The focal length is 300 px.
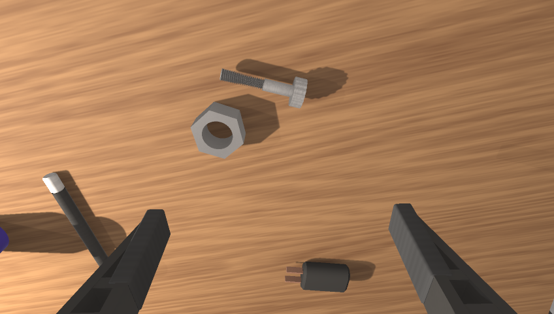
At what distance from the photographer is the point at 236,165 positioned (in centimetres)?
23.9

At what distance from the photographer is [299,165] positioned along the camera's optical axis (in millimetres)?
239

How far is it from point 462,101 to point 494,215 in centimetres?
11.8

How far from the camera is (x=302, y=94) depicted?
19.1 cm

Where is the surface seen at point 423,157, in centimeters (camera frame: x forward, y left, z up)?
(23.5, -11.3, -0.1)

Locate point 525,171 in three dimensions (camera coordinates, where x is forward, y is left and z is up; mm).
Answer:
(241, -196, -12)

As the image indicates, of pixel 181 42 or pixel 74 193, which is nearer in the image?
pixel 181 42

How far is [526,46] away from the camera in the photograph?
19.4 centimetres

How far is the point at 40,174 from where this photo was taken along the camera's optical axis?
243 mm

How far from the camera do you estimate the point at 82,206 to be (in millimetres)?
259

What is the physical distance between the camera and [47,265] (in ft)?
0.970

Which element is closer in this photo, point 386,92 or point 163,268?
point 386,92

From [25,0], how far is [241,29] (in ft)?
0.423

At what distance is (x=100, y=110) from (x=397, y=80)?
0.208 meters

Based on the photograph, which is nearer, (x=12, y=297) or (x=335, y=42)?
(x=335, y=42)

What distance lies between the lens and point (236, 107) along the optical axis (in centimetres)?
21.5

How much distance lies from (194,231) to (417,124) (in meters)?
0.204
